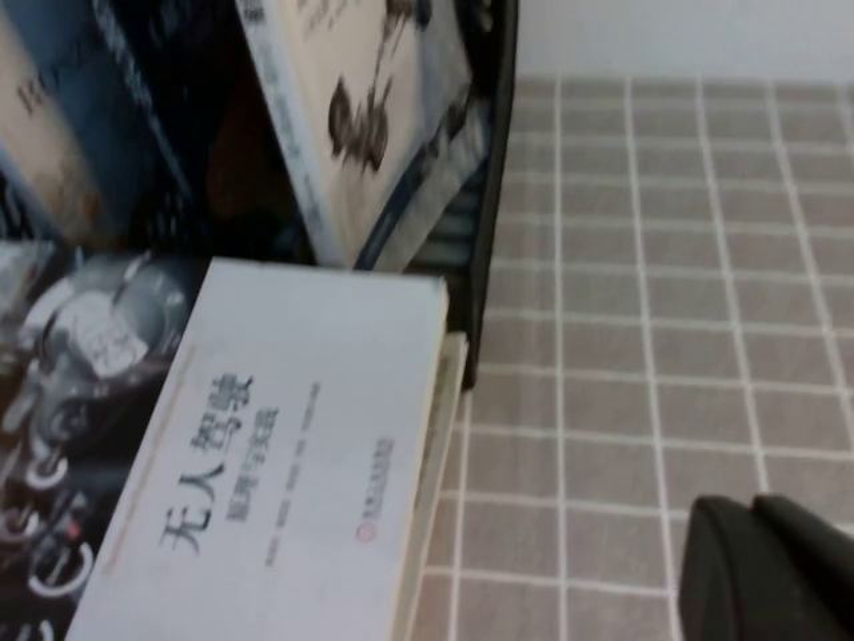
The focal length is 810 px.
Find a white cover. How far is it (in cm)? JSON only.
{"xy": [354, 339], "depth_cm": 33.7}
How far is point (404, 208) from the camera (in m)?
0.47
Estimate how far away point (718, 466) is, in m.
0.41
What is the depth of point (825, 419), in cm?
42.9
